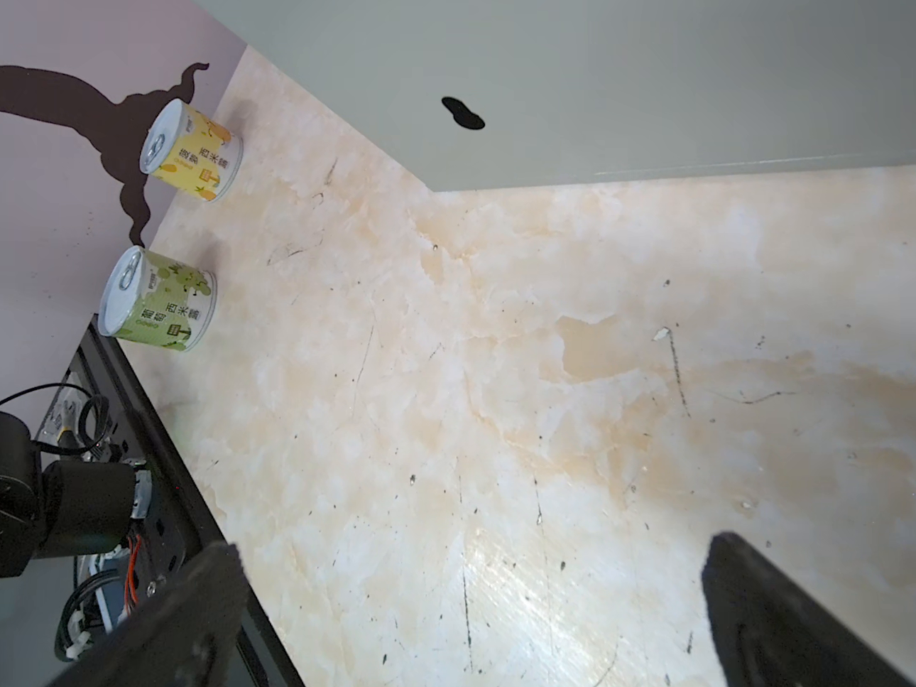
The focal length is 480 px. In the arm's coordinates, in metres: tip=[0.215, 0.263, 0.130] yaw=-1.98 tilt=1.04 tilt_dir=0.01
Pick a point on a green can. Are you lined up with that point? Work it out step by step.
Green can: at (156, 303)
Spot straight below the gripper: (645, 546)
Error right in the picture ≈ -0.360 m
Error up in the picture ≈ 0.166 m
Picture right, in the arm's axes = (cos(yaw), sin(yaw)) = (cos(-1.98), sin(-1.98)) = (-0.398, -0.917)
Picture up, in the arm's axes = (-sin(yaw), cos(yaw)) = (0.917, -0.398)
Move = error right · picture right + error up · picture up = -0.360 · (-0.398, -0.917) + 0.166 · (0.917, -0.398) = (0.296, 0.264) m
New position = tip + move = (0.215, 0.263) + (0.296, 0.264) = (0.511, 0.527) m
Distance to move = √(0.296² + 0.264²) = 0.397 m
Lined up (within 0.02 m)? 0.397 ≥ 0.02, so no
